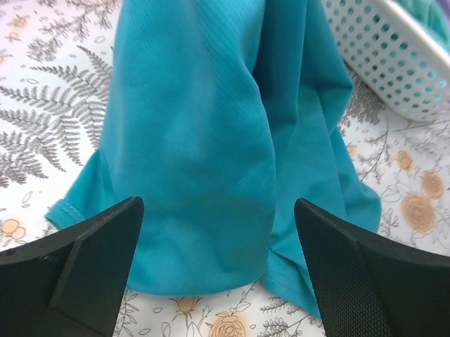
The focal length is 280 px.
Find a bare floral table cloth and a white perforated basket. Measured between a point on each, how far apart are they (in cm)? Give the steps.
Bare floral table cloth: at (57, 42), depth ≈ 23.9 cm
White perforated basket: at (383, 43), depth ≈ 25.3 cm
Difference in the image plane ≈ 29.5 cm
Depth difference = 25.3 - 23.9 = 1.4 cm
Distance = √(difference in the image plane² + depth difference²) = √(29.5² + 1.4²) = 29.5 cm
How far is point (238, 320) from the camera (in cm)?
20.3
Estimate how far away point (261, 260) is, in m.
0.177
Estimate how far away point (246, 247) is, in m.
0.165
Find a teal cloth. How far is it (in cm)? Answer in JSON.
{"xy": [230, 93], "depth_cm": 10.4}
